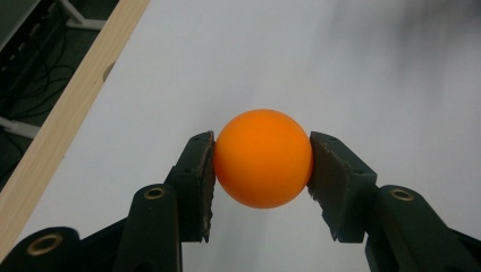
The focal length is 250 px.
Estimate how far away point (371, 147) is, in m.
0.246
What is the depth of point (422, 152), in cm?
23.5
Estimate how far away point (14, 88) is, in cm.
150.3
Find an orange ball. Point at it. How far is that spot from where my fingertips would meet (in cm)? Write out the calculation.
Where the fingertips would meet: pixel (261, 152), depth ≈ 11.4 cm
Orange ball: pixel (262, 150), depth ≈ 7.7 cm
Ahead = object depth − fingertip depth = 7.7 − 11.4 = -3.7 cm
Right of the fingertips ≈ -0.3 cm
Down from the fingertips ≈ -0.3 cm
Distance = √(ahead² + right² + down²) = √((-3.7)² + (-0.3)² + (-0.3)²) = 3.7 cm
